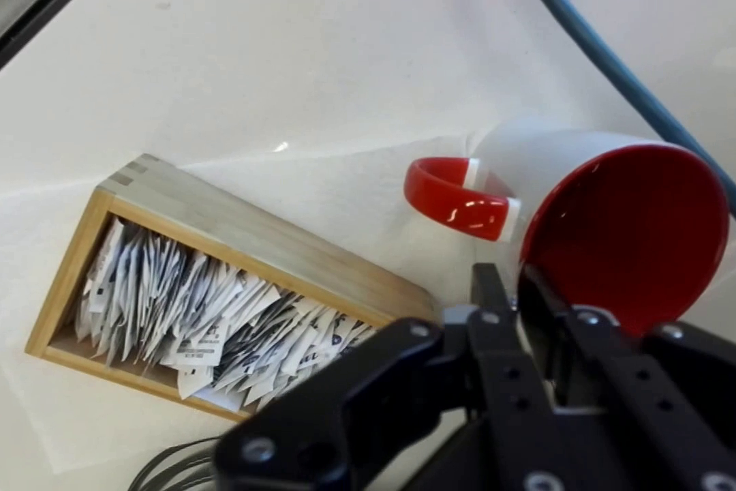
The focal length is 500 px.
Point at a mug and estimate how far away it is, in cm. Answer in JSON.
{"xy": [595, 205], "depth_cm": 27.1}
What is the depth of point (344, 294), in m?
0.247
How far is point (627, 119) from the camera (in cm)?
29.5
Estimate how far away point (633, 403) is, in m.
0.089
